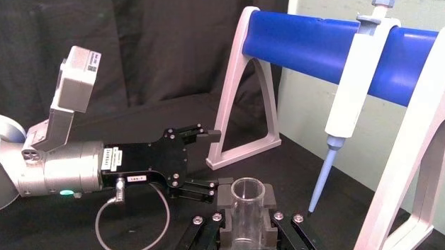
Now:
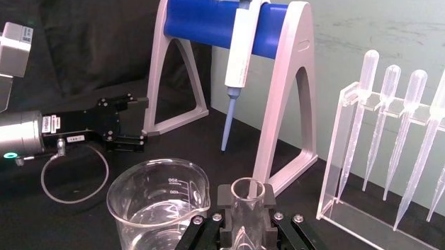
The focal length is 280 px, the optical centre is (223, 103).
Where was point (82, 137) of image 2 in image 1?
[144, 178]
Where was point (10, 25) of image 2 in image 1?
[77, 50]
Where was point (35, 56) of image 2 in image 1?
[107, 65]
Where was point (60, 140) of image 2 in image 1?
[120, 180]
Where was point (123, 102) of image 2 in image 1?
[192, 134]
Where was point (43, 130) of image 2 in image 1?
[103, 167]
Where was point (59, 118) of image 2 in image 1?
[121, 152]
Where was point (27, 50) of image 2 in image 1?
[91, 82]
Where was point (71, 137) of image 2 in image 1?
[132, 176]
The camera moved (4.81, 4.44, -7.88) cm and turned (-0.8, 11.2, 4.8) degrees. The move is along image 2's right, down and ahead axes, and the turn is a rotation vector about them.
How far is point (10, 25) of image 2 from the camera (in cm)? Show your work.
Same point in image 1: (77, 50)
Lens distortion: small
With the camera's turn undone = (77, 50) rotated by (0.8, -11.2, -4.8) degrees = (-7, 55)
Disparity in y = 55 − 25 = 30 px
Pixels from centre = 55 − 103 = -48 px
Depth = (focal length × move down − pixels from centre × move ahead) / disparity = (280 × 4.44 − (-48) × (-7.88)) / 30 = (1243.2 − 378.24) / 30 = 864.96 / 30 = 28.8 cm
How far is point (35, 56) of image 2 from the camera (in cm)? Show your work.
Same point in image 1: (107, 65)
Lens distortion: small
With the camera's turn undone = (107, 65) rotated by (0.8, -11.2, -4.8) degrees = (33, 70)
Disparity in y = 70 − 56 = 14 px
Pixels from centre = 70 − 103 = -33 px
Depth = (focal length × move down − pixels from centre × move ahead) / disparity = (280 × 4.44 − (-33) × (-7.88)) / 14 = (1243.2 − 260.04) / 14 = 983.16 / 14 = 70.2 cm
